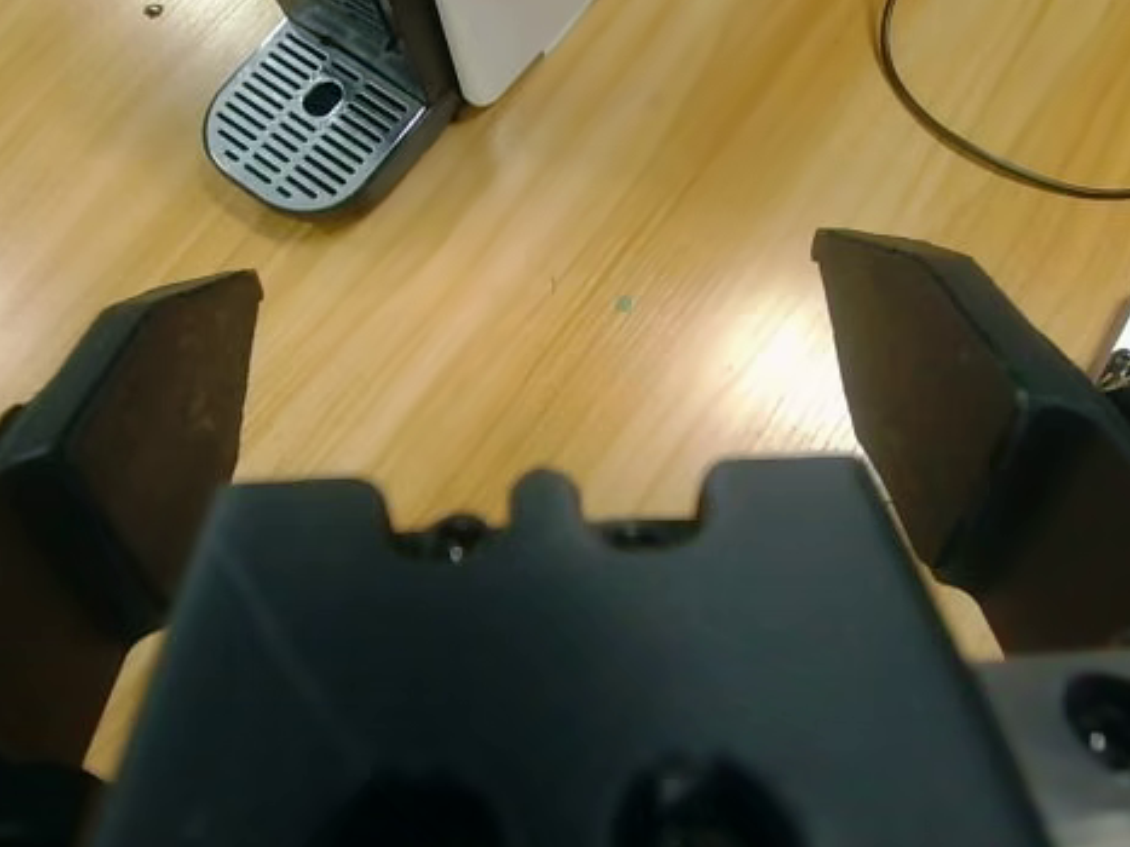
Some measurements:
- How much jaw opening does the drip tray require? I need it in meters. Format: JSON
- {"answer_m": 0.085}
- Please tell me the depth of the drip tray as seen from the camera. I need it in meters. Format: JSON
- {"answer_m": 0.312}
